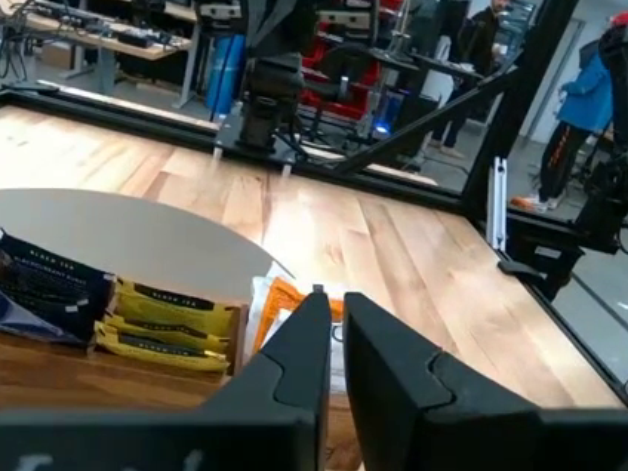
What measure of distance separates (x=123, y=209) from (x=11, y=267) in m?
0.247

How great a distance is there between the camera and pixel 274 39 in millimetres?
428

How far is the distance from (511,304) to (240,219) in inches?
12.64

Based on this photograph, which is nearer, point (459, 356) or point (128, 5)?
point (459, 356)

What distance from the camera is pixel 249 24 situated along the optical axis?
0.435m

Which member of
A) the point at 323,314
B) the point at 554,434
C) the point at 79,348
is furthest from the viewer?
the point at 79,348

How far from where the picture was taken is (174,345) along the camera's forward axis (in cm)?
24.9

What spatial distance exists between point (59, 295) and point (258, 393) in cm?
22.4

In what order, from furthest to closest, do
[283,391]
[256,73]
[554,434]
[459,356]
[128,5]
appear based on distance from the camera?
[128,5] → [256,73] → [459,356] → [283,391] → [554,434]

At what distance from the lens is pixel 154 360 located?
0.783 feet

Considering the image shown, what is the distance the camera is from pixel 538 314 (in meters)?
0.544

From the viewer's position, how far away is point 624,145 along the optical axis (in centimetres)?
79.1

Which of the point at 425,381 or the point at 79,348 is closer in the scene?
the point at 425,381

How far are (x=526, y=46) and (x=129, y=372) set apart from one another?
684mm

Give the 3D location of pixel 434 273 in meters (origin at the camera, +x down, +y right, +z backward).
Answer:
(0.044, 0.140, -0.568)

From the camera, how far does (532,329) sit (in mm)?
511

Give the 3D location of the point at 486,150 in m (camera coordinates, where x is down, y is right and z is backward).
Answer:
(-0.133, 0.268, -0.759)

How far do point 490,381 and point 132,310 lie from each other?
22.8cm

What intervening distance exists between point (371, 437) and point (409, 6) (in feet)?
16.088

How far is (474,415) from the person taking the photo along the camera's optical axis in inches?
2.21

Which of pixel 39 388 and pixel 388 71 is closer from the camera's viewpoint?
pixel 39 388

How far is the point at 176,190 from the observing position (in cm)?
56.9

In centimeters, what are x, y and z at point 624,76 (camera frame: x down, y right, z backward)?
(-25.5, 49.6, -78.2)
